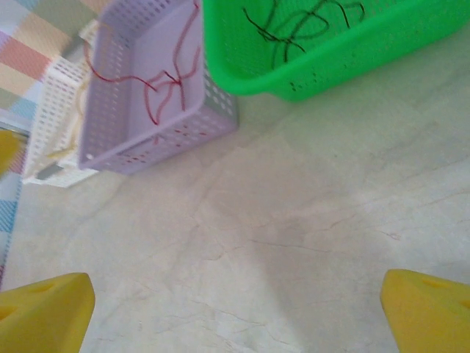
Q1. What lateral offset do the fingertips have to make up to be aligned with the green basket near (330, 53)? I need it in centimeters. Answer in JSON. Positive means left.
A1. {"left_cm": -7.4}

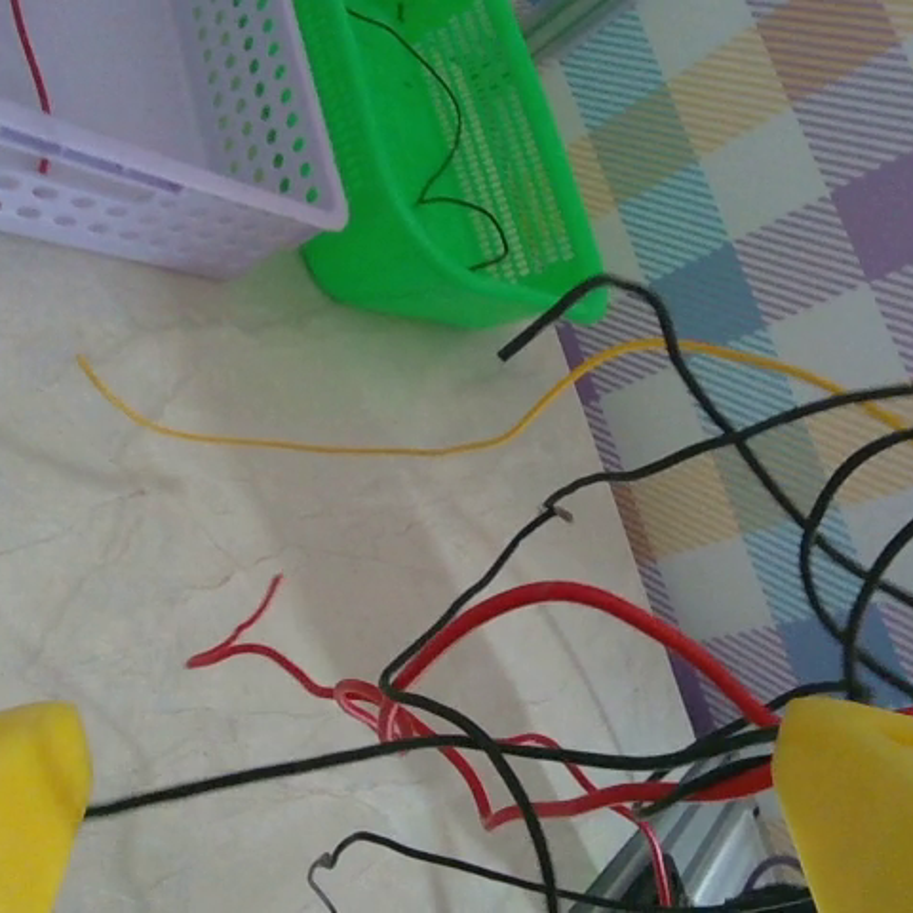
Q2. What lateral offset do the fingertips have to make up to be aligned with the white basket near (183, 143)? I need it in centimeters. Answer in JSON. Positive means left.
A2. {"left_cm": 13.1}

